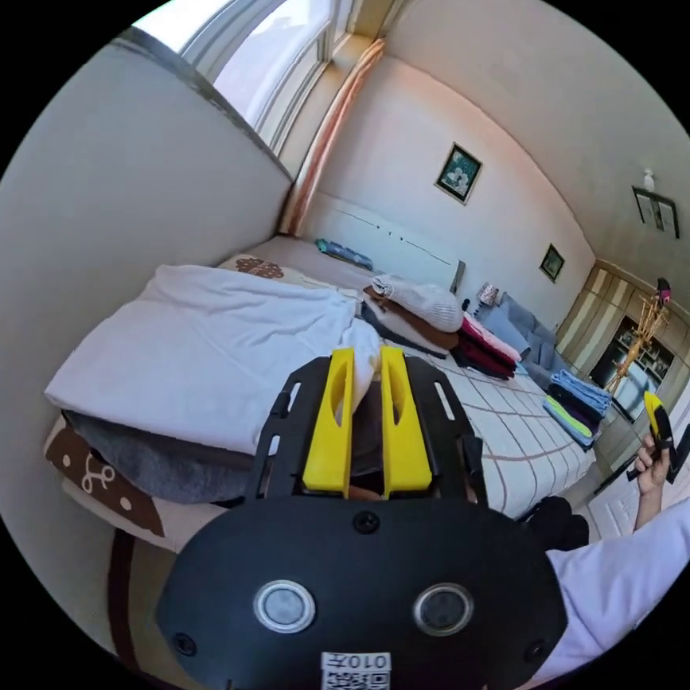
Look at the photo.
Between point (316, 261) and the bed seen at (529, 432), the more distant from the lens is point (316, 261).
Point (376, 243) is at a depth of 7.7 ft.
From the viewpoint of this photo, point (450, 266) is 8.3 ft away.
Relative to the camera, point (395, 196) is deeper than point (516, 380) by 3.3 ft.
Seen from the camera, of point (511, 460) and point (354, 251) the further one is point (354, 251).
